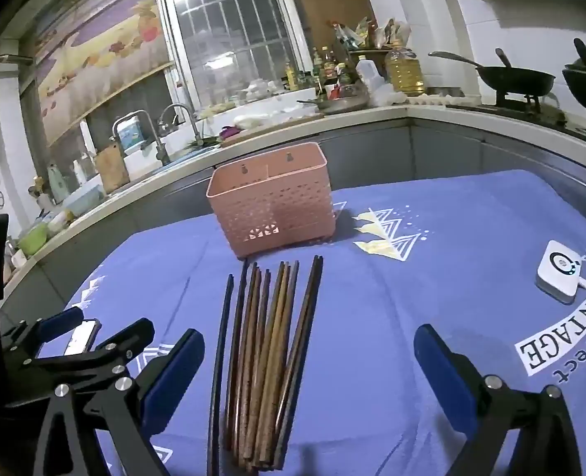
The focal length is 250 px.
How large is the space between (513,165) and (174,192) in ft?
3.453

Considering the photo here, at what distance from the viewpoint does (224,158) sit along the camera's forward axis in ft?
2.673

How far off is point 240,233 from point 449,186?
0.394m

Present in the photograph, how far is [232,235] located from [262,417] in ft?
0.790

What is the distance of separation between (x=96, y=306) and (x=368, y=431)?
0.497 meters

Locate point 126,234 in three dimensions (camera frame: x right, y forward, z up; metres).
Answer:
(-0.664, 0.855, 0.028)

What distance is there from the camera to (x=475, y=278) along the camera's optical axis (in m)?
0.226

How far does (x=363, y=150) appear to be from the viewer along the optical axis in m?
0.890

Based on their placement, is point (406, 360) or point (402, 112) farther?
point (402, 112)

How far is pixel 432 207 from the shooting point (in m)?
0.369

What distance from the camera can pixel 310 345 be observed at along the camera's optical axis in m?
0.220

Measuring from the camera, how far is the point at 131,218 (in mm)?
832

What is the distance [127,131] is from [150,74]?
1.213 feet

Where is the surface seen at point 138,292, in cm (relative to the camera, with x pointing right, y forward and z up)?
(-26.6, 37.0, -8.8)

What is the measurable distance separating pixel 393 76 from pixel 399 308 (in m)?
1.147

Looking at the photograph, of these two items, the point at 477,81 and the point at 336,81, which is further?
the point at 336,81

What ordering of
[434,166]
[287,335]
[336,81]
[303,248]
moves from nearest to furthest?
[287,335] < [303,248] < [434,166] < [336,81]

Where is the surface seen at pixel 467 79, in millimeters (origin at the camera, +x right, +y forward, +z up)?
(824, 837, 808)

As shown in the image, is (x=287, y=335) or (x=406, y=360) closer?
(x=406, y=360)

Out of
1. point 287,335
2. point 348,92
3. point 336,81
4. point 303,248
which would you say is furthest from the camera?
point 336,81

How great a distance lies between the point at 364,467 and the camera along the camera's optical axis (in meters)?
0.117

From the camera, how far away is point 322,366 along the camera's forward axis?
0.198 metres

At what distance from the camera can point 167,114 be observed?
1180 mm
